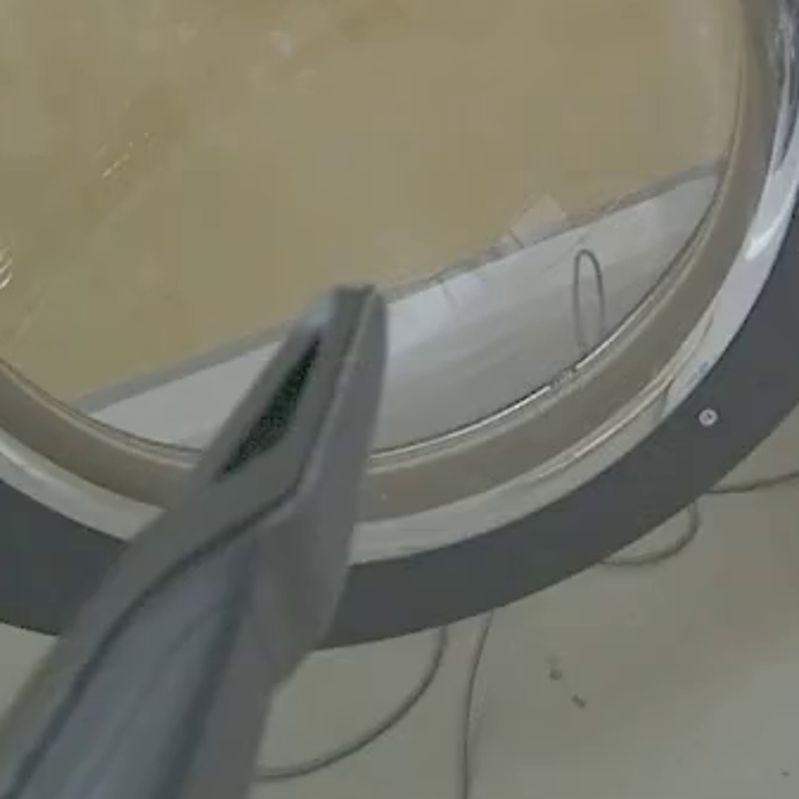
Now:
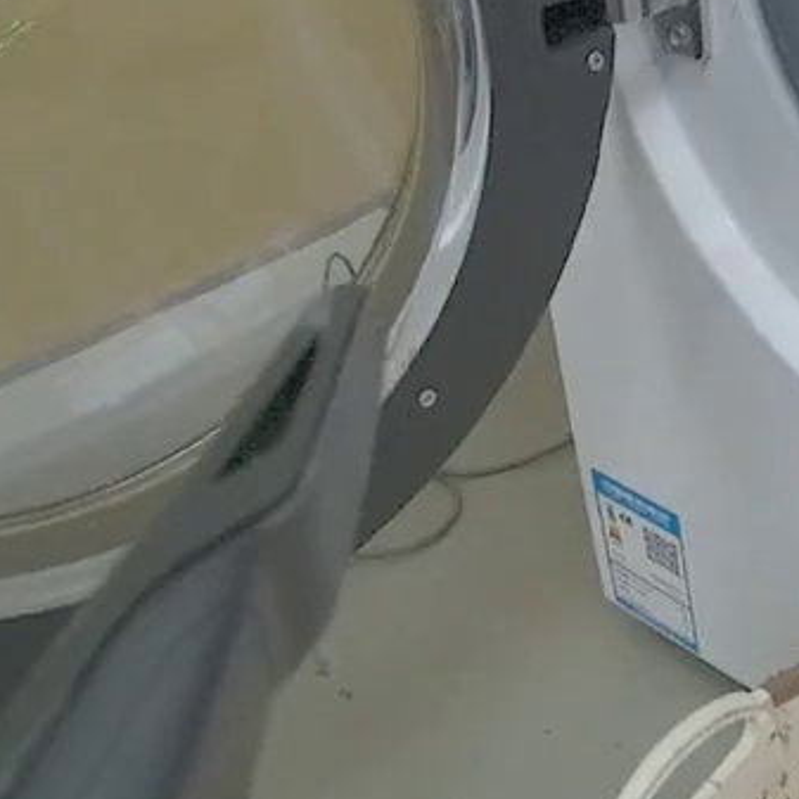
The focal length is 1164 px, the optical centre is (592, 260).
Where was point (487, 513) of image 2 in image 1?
[723, 532]
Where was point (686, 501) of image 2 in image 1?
out of view
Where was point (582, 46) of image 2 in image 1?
out of view
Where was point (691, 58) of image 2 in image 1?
out of view
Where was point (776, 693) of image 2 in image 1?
out of view
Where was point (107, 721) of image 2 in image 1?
on the gripper
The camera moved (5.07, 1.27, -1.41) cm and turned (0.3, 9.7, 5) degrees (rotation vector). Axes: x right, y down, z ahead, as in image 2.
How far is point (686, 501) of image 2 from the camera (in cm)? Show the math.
In image 1: out of view, so can't triangulate
Estimated depth ≈ 62.7 cm
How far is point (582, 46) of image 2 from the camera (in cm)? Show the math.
In image 1: out of view, so can't triangulate
Estimated depth ≈ 46.4 cm
